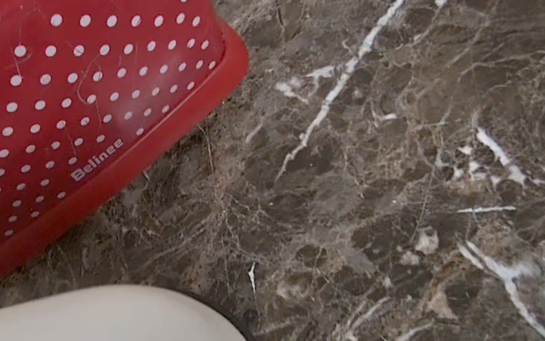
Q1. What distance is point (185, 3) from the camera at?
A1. 273 mm

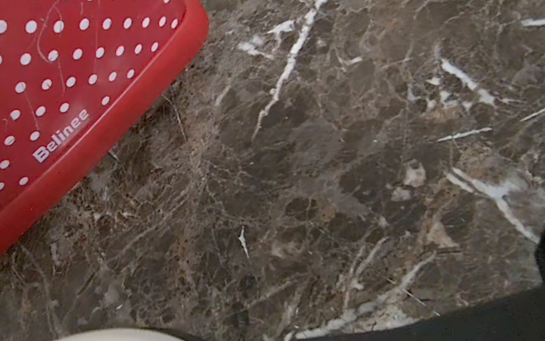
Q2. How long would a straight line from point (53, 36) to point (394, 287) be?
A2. 233 mm

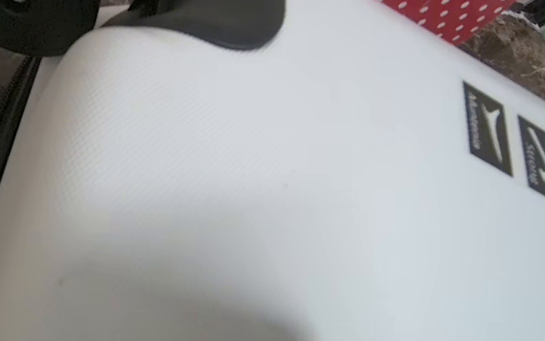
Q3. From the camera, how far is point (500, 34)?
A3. 720 mm

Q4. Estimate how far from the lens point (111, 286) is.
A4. 87 mm

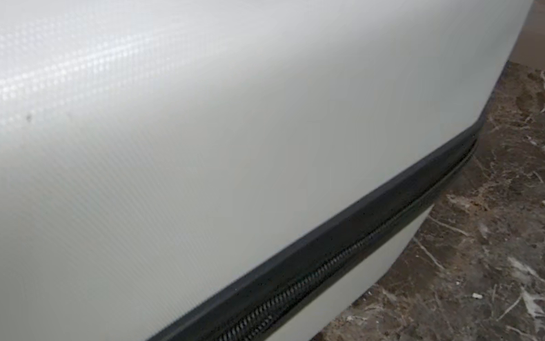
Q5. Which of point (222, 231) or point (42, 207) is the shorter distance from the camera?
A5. point (42, 207)

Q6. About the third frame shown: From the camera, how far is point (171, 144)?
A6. 104 mm

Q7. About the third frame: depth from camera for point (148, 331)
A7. 89 mm

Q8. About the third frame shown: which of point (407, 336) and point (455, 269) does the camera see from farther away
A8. point (455, 269)

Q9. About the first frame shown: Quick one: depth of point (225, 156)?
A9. 363 mm

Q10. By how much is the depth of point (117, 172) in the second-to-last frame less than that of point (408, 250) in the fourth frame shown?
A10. 271 mm

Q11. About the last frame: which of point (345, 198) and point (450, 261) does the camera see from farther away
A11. point (450, 261)

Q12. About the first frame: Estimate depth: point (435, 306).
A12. 331 mm

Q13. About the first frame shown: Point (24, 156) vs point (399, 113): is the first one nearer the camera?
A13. yes

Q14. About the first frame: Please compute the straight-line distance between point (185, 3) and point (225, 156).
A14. 125 mm

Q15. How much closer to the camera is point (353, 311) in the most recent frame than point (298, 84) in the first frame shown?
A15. 61 mm

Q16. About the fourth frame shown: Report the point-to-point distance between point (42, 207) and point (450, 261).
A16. 333 mm

